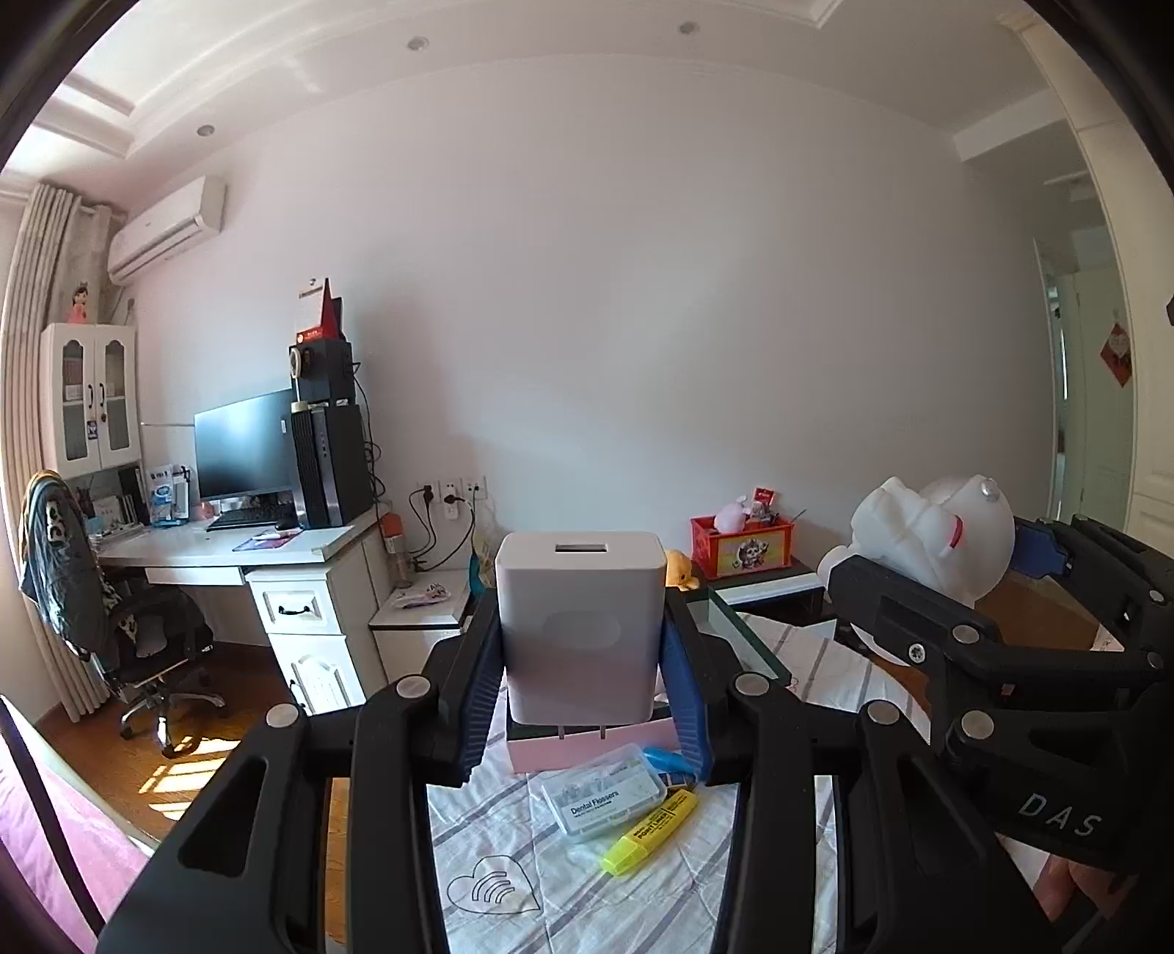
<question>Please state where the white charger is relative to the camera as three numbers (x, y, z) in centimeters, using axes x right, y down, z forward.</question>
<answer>0.1, 3.3, 10.1</answer>
